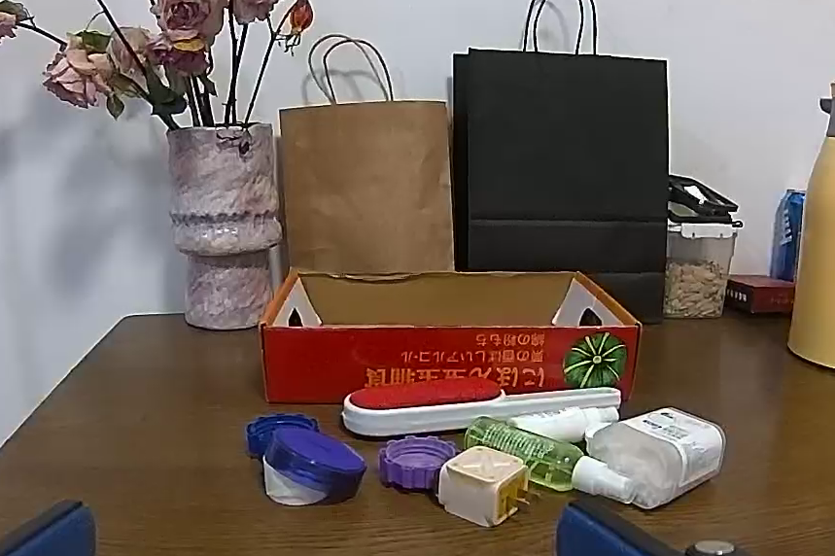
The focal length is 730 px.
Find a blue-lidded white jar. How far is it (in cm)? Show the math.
Location: (307, 466)
Opposite edges: (262, 466), (365, 466)
Size in the image = 365 - 262 = 103 px
Actual size ≈ 6.7 cm
Depth = focal length · actual size / size in the image = 730 · 6.7 / 103 = 47.5 cm
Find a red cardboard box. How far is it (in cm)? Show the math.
Location: (544, 330)
Opposite edges: (261, 336), (639, 336)
Size in the image = 639 - 261 = 378 px
Actual size ≈ 32.8 cm
Depth = focal length · actual size / size in the image = 730 · 32.8 / 378 = 63.3 cm
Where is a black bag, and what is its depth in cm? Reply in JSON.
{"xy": [555, 136], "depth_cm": 80.1}
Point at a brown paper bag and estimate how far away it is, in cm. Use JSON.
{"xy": [366, 171], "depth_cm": 86.1}
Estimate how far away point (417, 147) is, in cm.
85.3
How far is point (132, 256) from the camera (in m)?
0.958
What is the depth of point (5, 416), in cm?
102.6
